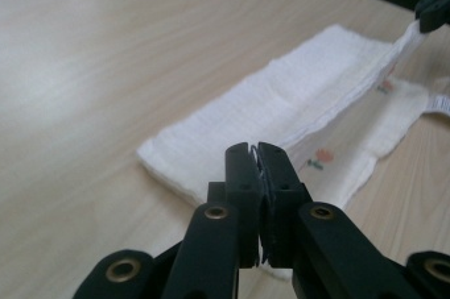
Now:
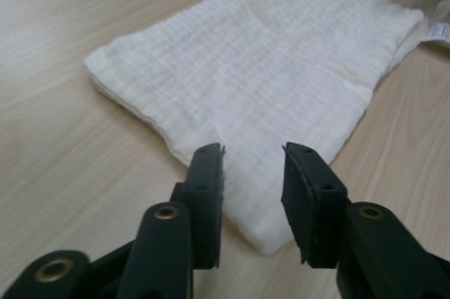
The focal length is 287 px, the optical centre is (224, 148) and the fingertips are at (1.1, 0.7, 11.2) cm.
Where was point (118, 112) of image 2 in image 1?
[168, 196]
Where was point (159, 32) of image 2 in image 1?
[195, 119]
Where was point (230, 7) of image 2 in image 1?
[254, 90]
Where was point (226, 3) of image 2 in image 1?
[250, 87]
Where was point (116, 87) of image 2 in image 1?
[162, 167]
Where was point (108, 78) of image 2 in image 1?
[155, 161]
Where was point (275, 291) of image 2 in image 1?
out of view
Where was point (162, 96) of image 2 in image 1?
[201, 172]
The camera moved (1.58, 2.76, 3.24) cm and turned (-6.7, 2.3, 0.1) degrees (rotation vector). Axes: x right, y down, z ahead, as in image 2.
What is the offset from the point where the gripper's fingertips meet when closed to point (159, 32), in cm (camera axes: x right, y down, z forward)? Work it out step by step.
Match in image 1: (195, 119)
Lens distortion: small
Corrected for the turn = (195, 119) rotated by (6.7, -2.3, -0.1) degrees = (183, 84)
Disparity in y = 84 - 32 = 52 px
Pixels from centre = 84 - 148 = -64 px
Depth = (focal length × move down - pixels from centre × move ahead) / disparity = (287 × 2.76 - (-64) × 3.24) / 52 = (792.12 - (-207.36)) / 52 = 999.48 / 52 = 19.2 cm
Right of the camera = (x - centre x) × depth / focal length = (159 - 224) × 19.2 / 287 = -4.3 cm
Down from the camera = (y - centre y) × depth / focal length = (32 - 148) × 19.2 / 287 = -7.8 cm
From the fingertips = (right, down, depth) - fingertips = (-4.3, -7.8, 19.2) - (1.1, 0.7, 11.2) = (-5.4, -8.5, 8.0) cm
If I closed now, would that point be between the fingertips? no
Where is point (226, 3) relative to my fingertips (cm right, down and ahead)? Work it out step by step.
Match in image 1: (250, 87)
Lens distortion: small
Corrected for the turn = (250, 87) rotated by (6.7, -2.3, -0.1) degrees = (239, 51)
Disparity in y = 51 - 3 = 48 px
Pixels from centre = 51 - 148 = -97 px
Depth = (focal length × move down - pixels from centre × move ahead) / disparity = (287 × 2.76 - (-97) × 3.24) / 48 = (792.12 - (-314.28)) / 48 = 1106.4 / 48 = 23.1 cm
Right of the camera = (x - centre x) × depth / focal length = (226 - 224) × 23.1 / 287 = 0.2 cm
Down from the camera = (y - centre y) × depth / focal length = (3 - 148) × 23.1 / 287 = -11.7 cm
From the fingertips = (right, down, depth) - fingertips = (0.2, -11.7, 23.1) - (1.1, 0.7, 11.2) = (-0.9, -12.4, 11.9) cm
If I closed now, would that point be between the fingertips? no
